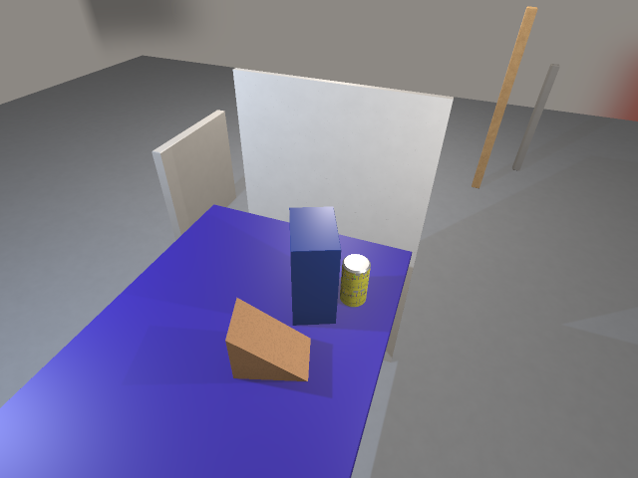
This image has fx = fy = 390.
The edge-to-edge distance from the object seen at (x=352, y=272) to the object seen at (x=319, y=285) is 1.8 centimeters.
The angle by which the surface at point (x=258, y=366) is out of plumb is 0 deg.
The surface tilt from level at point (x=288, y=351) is 40 deg.
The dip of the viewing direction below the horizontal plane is 39 deg.
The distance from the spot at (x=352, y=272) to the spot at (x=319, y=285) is 9.3 centimeters.
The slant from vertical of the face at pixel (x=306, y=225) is 90 deg.
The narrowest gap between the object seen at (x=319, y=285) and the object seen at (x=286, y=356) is 3.4 centimeters.
